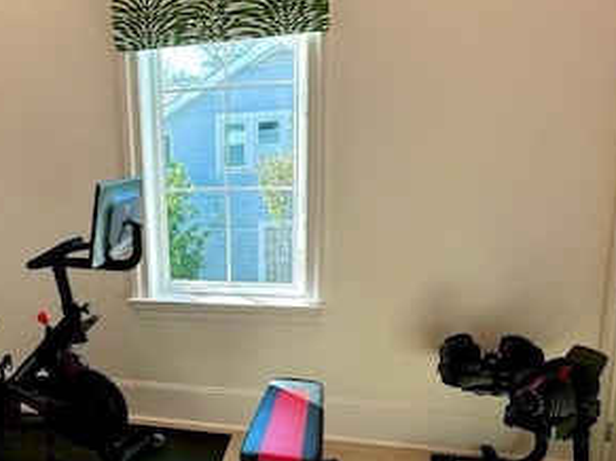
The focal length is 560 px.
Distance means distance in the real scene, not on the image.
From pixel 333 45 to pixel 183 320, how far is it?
1.49m

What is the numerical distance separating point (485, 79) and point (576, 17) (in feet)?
1.21

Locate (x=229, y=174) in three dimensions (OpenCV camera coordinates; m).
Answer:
(-0.42, -0.28, 2.83)

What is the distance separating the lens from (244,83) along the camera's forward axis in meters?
2.75

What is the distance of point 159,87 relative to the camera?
2.76 meters

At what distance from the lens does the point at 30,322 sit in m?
2.87

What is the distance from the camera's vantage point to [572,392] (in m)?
2.23

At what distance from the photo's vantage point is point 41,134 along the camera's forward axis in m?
2.71

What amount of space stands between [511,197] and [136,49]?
181 centimetres

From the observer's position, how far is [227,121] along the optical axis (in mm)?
2789

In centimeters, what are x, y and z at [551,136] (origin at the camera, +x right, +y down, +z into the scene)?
(93, -37, 262)

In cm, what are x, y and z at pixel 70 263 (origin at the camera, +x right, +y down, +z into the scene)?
(-102, 14, 221)

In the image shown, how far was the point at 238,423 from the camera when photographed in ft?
9.45

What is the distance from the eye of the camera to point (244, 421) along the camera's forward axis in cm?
287

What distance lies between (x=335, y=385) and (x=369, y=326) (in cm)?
35

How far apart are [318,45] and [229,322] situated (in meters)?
1.37

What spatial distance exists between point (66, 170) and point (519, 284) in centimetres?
221

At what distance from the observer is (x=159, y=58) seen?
2.75 m
